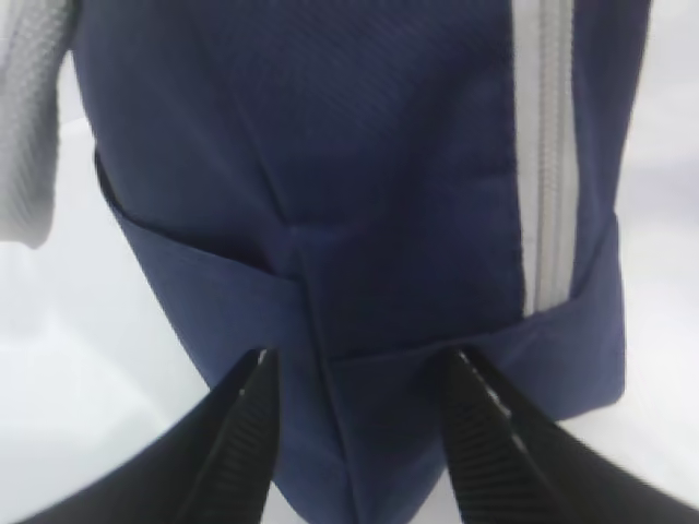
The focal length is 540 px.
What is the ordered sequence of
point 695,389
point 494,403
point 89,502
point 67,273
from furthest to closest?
point 67,273 → point 695,389 → point 494,403 → point 89,502

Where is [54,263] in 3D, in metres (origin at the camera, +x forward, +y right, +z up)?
(0.334, -0.182, -0.012)

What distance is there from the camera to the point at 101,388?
0.264 meters

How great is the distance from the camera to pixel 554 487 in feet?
0.223

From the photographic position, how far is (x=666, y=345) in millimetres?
253

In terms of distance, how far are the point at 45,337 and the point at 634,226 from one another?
1.093 feet

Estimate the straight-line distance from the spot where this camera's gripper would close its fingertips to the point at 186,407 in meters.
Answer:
0.158

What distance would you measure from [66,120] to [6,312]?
231 mm

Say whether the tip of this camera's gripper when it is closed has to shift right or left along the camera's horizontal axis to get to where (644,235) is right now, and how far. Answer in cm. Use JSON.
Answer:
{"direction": "right", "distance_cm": 16.4}

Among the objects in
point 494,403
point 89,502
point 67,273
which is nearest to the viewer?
point 89,502

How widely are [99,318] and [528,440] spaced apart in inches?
10.67

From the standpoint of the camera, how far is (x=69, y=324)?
0.296 meters

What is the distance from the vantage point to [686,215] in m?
0.315

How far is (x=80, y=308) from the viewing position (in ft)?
0.996

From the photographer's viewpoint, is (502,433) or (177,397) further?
(177,397)

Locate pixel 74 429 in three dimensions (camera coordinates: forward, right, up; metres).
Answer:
(0.249, -0.126, -0.085)

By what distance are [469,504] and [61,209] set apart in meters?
0.361

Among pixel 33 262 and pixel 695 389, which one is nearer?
pixel 695 389

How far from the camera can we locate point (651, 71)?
0.435 m

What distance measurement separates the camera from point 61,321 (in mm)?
299

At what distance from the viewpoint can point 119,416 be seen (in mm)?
251

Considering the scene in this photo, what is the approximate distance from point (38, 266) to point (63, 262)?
1.6 centimetres

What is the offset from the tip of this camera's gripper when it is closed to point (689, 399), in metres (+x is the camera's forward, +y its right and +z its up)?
(0.113, 0.143, -0.031)

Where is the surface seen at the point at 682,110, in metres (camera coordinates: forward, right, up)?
(0.391, 0.240, 0.097)

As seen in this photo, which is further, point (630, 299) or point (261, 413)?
point (630, 299)

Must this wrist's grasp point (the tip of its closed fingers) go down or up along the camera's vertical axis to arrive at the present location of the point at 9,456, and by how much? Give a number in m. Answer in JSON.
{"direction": "down", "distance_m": 0.060}

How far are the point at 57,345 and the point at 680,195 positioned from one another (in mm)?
366
